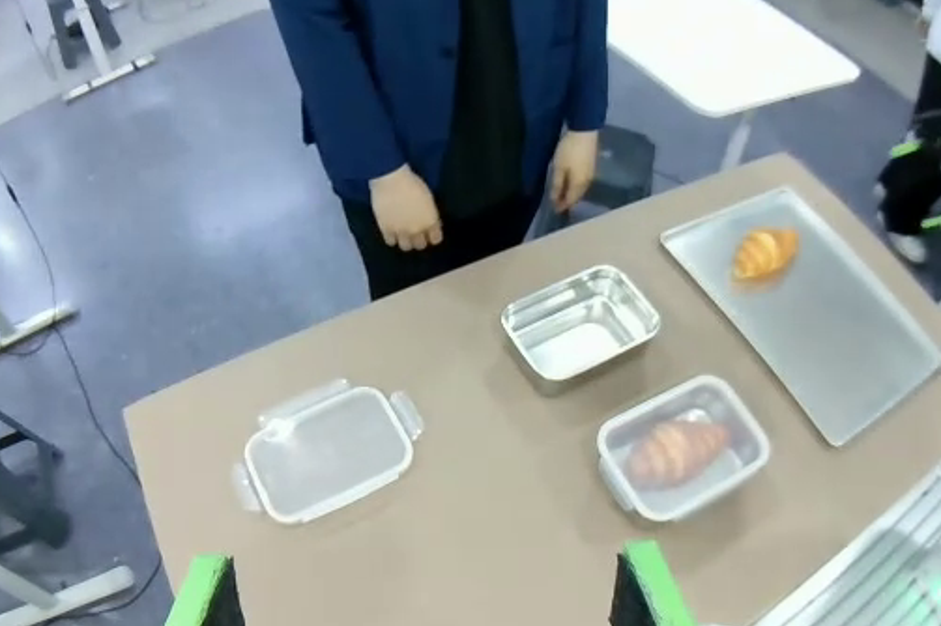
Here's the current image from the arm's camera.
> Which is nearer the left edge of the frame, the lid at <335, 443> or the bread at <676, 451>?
The lid
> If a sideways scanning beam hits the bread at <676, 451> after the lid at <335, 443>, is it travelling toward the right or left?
Right
